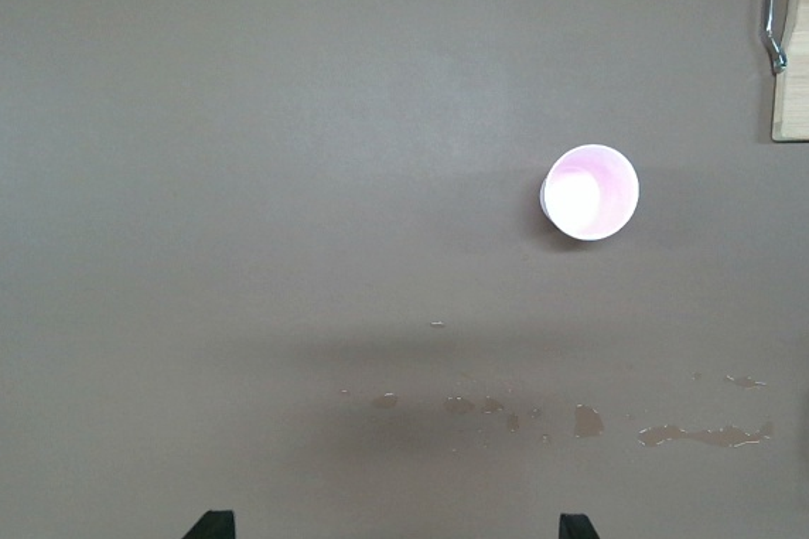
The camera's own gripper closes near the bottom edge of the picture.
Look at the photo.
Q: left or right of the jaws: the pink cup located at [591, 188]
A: right
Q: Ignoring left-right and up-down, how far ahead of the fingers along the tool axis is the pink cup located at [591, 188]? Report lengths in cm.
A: about 35.8 cm
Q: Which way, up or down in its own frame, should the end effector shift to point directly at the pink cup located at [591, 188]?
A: up
